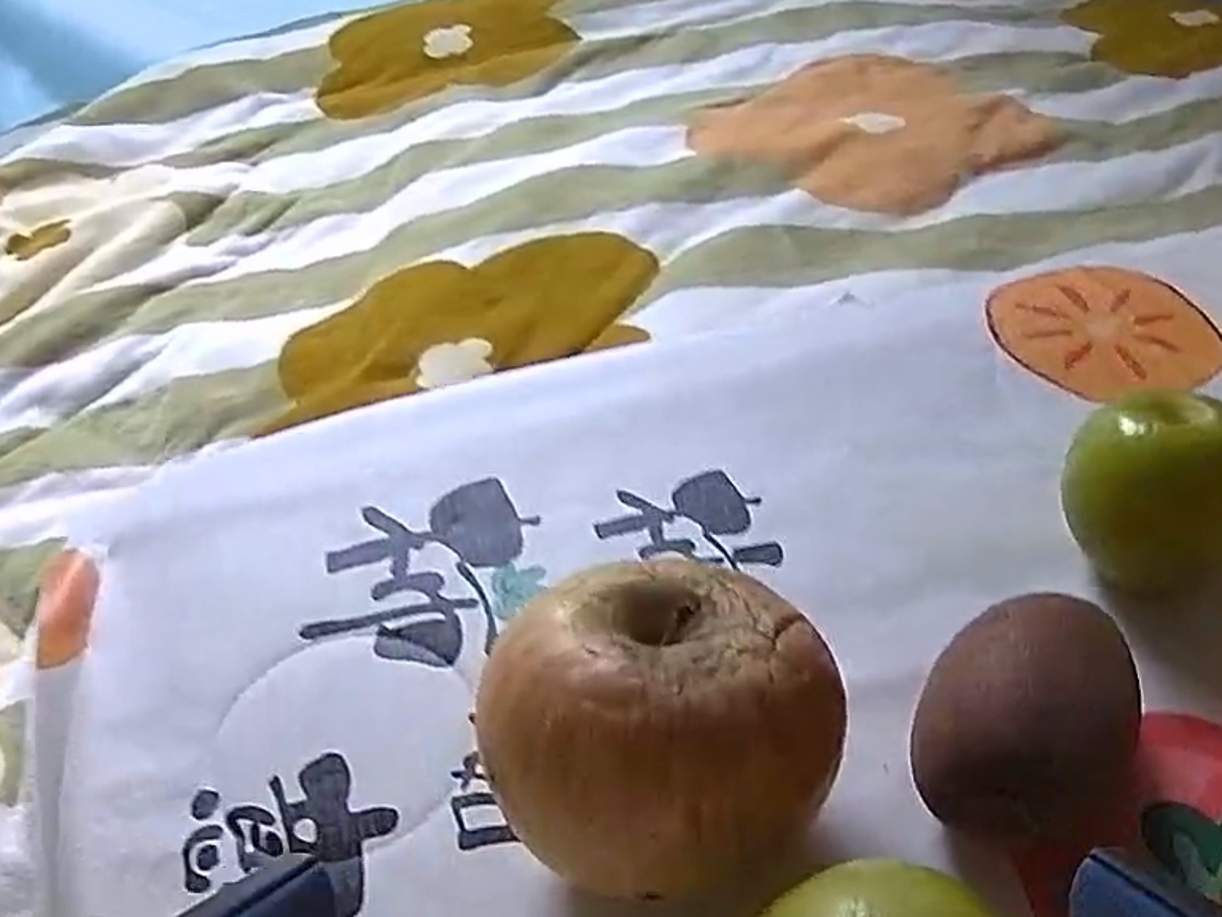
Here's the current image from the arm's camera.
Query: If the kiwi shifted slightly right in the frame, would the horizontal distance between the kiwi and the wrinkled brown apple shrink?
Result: No
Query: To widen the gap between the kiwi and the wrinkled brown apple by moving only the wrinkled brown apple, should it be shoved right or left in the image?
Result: Left
